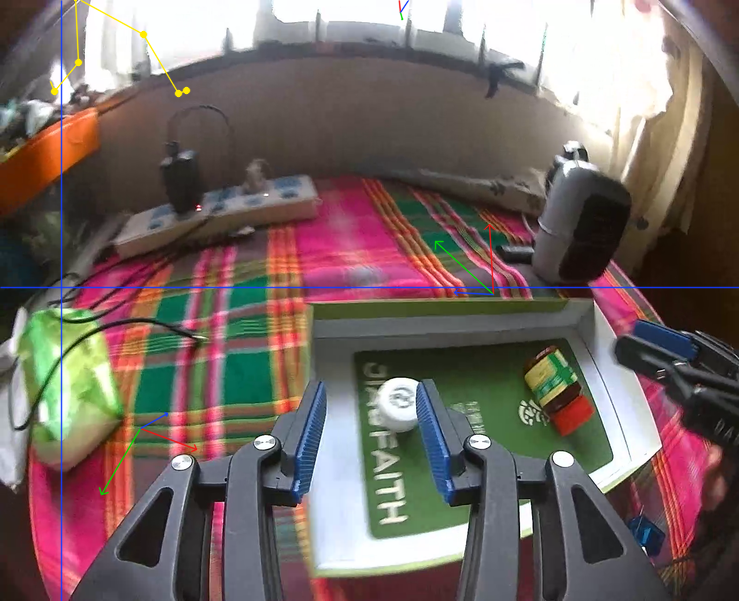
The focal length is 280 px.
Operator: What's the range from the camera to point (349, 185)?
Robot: About 37.4 cm.
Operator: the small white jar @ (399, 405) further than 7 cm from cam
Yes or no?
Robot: Yes.
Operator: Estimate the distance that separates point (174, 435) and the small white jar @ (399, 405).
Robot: About 14.1 cm.
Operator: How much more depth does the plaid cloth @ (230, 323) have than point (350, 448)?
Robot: About 5.1 cm.
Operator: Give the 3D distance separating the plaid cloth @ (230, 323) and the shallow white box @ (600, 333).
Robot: About 30.3 cm.
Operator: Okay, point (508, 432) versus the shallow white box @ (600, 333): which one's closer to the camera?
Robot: Point (508, 432).
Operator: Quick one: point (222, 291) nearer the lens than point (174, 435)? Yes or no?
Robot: No.
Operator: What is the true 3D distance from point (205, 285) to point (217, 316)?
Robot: About 4.6 cm.
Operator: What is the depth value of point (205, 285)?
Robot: About 22.4 cm.
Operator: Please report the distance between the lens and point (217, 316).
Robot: About 20.0 cm.
